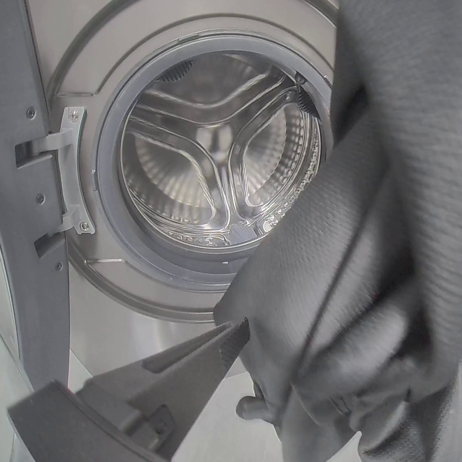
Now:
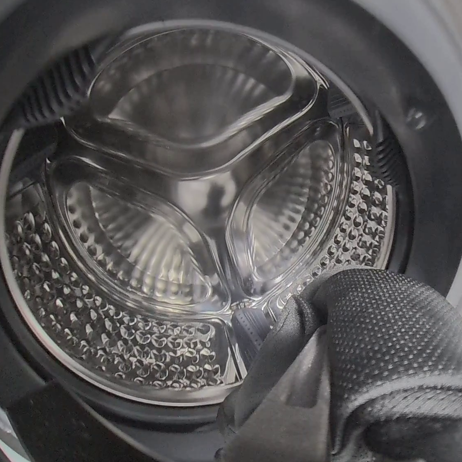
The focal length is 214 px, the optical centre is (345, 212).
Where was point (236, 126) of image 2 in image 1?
[233, 94]
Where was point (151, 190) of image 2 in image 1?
[178, 136]
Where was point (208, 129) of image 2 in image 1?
[214, 96]
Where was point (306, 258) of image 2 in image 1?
[284, 192]
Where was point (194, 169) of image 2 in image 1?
[207, 120]
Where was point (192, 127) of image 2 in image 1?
[204, 95]
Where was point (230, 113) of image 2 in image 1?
[229, 86]
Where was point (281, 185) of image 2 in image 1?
[261, 139]
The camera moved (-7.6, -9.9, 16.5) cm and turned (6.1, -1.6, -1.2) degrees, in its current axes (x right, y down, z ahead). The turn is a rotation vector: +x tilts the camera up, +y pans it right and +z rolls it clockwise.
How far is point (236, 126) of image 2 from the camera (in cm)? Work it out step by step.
Same point in image 1: (233, 94)
Lens distortion: too large to triangulate
Depth by eye ≈ 27.2 cm
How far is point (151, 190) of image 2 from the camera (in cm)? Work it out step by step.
Same point in image 1: (178, 136)
Lens distortion: too large to triangulate
Depth by eye ≈ 22.9 cm
